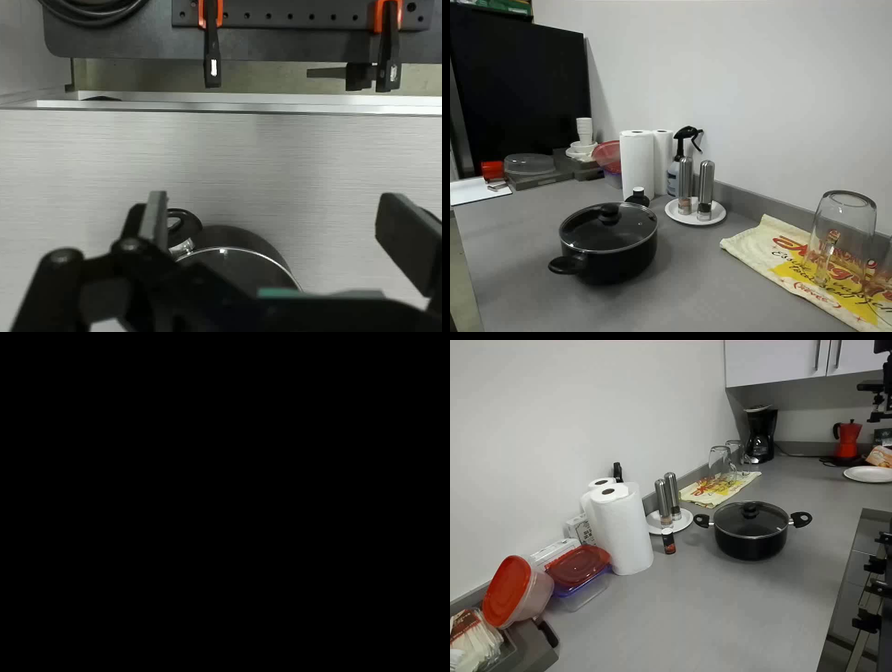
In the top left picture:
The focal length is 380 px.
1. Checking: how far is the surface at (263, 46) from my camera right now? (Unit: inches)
20.6 inches
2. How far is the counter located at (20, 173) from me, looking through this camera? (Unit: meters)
0.600 meters
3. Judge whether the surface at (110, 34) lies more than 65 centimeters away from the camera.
No
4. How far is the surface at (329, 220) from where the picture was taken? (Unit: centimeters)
64.1 centimeters
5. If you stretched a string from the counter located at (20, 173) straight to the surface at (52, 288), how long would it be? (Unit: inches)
22.8 inches
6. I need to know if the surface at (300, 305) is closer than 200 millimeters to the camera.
Yes
